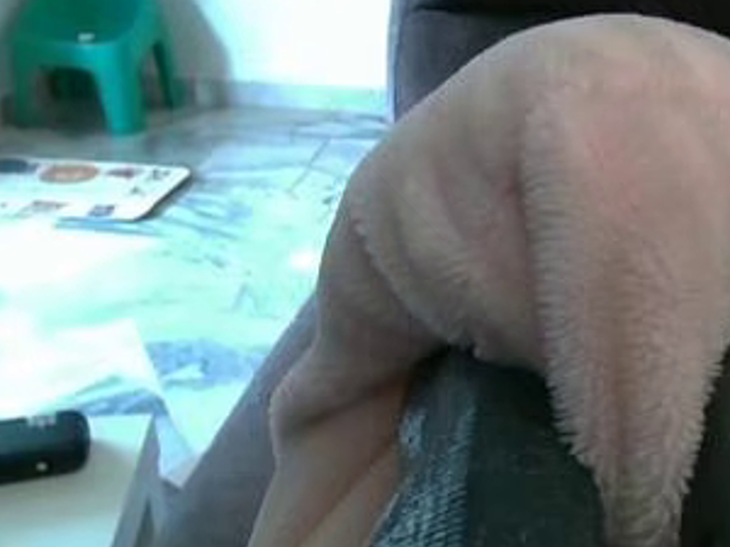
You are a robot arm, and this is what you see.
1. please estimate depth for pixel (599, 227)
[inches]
Close to 2.6 inches.
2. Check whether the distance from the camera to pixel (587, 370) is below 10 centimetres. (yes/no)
yes
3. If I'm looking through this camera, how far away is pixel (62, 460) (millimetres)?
It's 911 millimetres away.
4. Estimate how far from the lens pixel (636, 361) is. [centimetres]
Its depth is about 6.2 centimetres.
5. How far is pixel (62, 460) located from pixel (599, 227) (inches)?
It comes to 35.6 inches.
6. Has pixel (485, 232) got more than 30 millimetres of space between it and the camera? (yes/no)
yes
